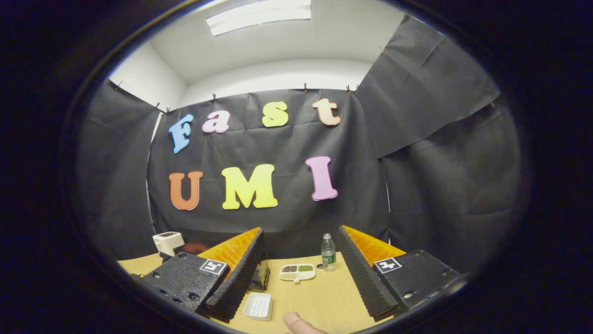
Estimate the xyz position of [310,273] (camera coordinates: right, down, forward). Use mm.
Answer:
(54, 511, 505)

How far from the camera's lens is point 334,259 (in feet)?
1.733

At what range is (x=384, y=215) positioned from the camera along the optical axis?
0.889 metres

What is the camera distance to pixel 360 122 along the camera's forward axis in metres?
1.076

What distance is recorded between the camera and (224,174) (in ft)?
2.982

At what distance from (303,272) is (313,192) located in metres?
0.540

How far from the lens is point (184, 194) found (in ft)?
2.712

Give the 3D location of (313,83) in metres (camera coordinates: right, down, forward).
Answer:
(0.160, -1.017, 1.294)

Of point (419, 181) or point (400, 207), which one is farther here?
point (400, 207)

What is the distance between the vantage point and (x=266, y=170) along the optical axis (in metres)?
0.948

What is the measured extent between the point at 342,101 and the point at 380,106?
1.280ft

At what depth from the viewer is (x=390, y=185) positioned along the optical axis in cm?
86.3

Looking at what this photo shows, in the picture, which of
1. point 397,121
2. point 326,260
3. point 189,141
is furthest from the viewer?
point 189,141

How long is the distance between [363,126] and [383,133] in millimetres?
222

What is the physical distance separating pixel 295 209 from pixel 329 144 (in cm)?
53.9

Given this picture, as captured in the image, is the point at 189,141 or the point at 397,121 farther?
the point at 189,141

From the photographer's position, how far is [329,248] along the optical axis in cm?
54.1

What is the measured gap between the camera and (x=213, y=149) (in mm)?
957

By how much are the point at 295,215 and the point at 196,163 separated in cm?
81.7

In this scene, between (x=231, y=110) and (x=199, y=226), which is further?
(x=231, y=110)

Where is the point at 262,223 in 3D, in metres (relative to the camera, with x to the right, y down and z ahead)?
(-0.216, 0.367, 0.842)

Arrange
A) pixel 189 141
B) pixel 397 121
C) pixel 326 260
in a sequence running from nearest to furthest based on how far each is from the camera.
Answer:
pixel 326 260
pixel 397 121
pixel 189 141

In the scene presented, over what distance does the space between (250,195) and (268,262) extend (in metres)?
0.476
